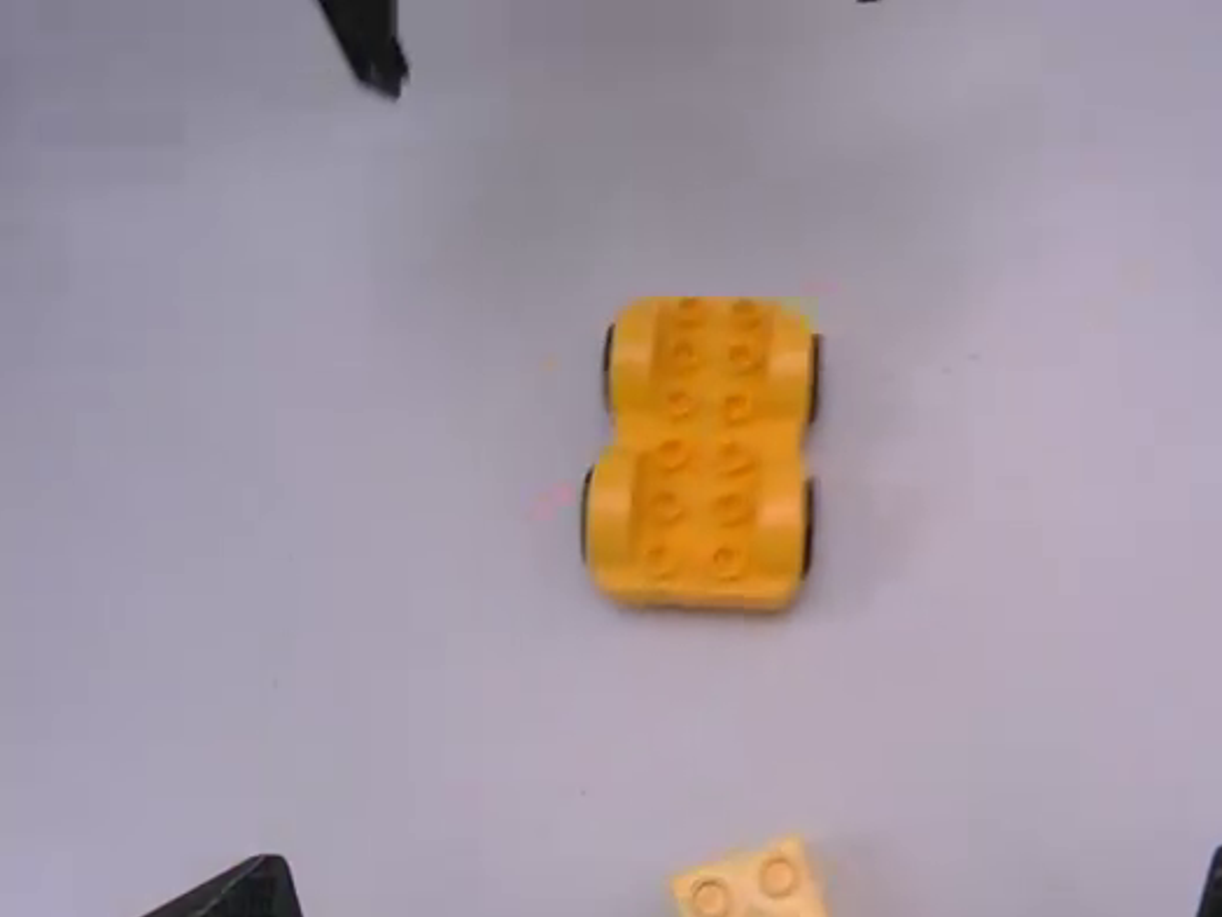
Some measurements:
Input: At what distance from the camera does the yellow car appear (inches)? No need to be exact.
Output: 10 in
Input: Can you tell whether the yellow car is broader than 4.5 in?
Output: No
